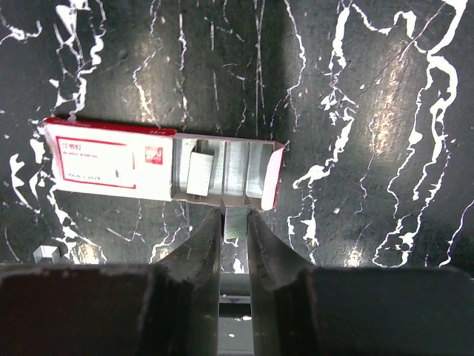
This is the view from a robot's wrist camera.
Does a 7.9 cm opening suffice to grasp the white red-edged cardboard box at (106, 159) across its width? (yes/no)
yes

